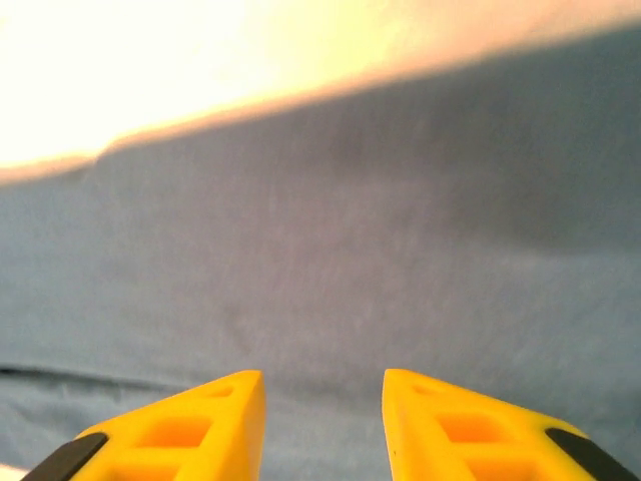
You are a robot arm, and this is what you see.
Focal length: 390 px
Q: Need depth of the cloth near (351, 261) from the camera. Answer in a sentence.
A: It's roughly 0.138 m from the lens.
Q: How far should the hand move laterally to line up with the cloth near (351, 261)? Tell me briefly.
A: 0.011 m to the right.
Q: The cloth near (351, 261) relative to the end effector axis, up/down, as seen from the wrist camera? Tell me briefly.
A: Should be 0.005 m up.
